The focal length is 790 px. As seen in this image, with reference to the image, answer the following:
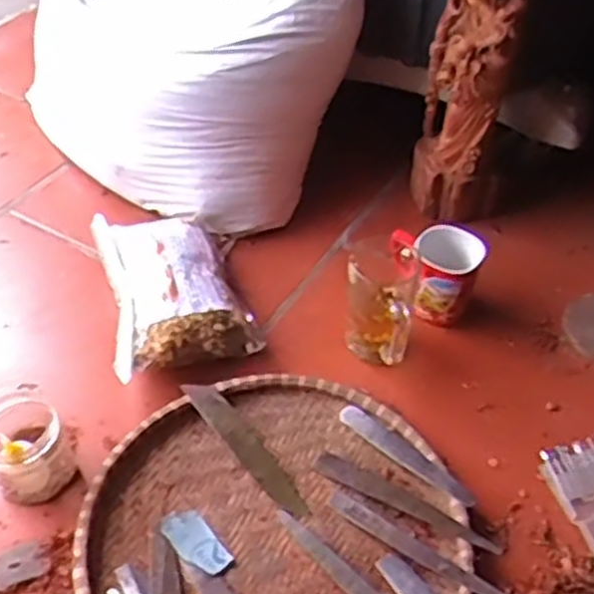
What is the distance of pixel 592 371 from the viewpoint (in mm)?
857

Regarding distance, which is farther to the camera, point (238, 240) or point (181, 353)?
point (238, 240)

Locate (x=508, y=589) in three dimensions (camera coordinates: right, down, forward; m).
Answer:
(0.184, 0.253, 0.691)

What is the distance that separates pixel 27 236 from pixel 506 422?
632 millimetres

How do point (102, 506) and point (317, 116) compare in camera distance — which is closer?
point (102, 506)

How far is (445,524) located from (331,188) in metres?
0.482

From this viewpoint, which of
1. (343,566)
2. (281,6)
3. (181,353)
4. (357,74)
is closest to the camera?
(343,566)

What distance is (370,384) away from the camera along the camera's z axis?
33.39 inches

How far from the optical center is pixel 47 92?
1087 mm

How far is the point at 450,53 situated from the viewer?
907 mm

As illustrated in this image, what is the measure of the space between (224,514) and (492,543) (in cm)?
24.4

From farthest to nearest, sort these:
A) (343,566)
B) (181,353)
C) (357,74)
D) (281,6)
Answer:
(357,74) → (281,6) → (181,353) → (343,566)

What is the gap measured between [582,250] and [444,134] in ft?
0.759

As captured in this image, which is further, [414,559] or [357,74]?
[357,74]

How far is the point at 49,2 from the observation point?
1.041 metres

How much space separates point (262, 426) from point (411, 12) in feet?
1.805

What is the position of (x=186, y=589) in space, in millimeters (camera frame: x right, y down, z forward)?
(-94, 251, 685)

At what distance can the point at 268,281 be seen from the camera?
997mm

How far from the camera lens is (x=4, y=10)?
4.748 ft

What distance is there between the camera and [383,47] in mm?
1035

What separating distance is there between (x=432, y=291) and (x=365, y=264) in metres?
0.083

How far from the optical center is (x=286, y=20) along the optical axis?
0.925 m

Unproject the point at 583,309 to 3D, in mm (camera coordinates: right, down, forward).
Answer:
(331, 14, 905)
